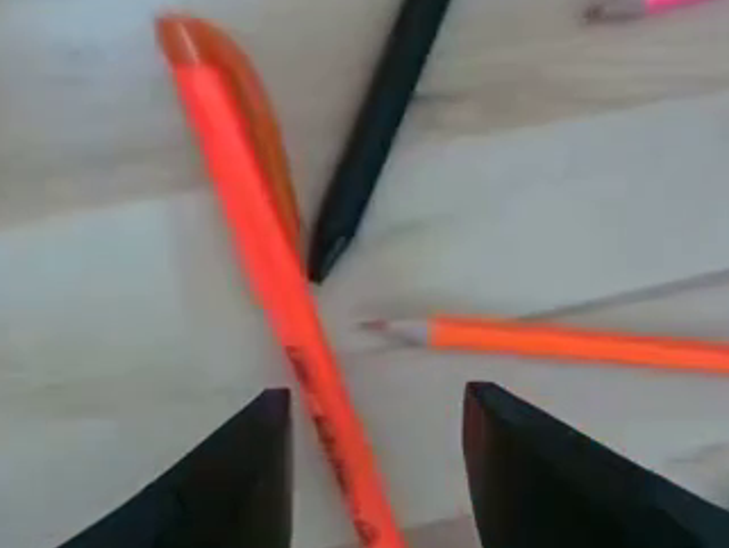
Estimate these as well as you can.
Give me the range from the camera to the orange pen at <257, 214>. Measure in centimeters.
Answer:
15.3 cm
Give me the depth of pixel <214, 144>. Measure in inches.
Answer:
5.9 in
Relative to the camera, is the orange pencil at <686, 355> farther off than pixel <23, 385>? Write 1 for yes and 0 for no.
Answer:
1
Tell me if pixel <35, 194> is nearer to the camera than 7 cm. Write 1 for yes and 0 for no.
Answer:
0
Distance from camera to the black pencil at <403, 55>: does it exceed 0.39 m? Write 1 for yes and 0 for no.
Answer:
0
